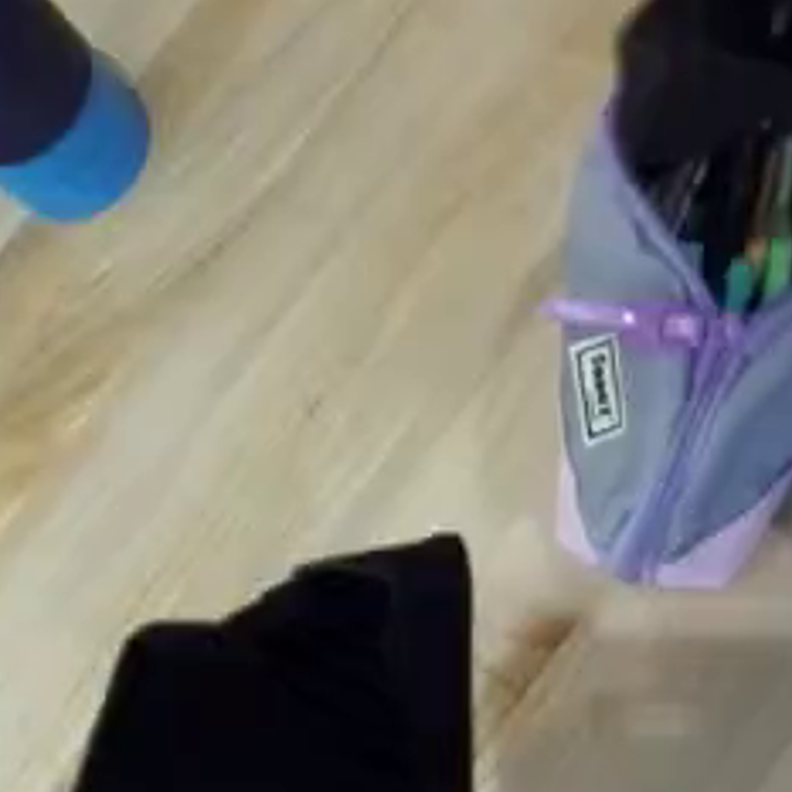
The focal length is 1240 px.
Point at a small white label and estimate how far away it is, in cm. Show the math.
Pixel: (596, 362)
Edges: (591, 337), (608, 437)
Span in pixels = √((608 − 591)² + (437 − 337)²) = 101 px
Actual span ≈ 3.7 cm
Distance from the camera = focal length × actual span ÷ span in pixels = 1240 × 3.7 ÷ 101 = 45.4 cm
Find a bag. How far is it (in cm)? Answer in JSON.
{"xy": [695, 396], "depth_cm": 41.2}
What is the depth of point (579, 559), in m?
0.49
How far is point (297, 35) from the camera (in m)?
0.57
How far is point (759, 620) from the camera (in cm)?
47.5
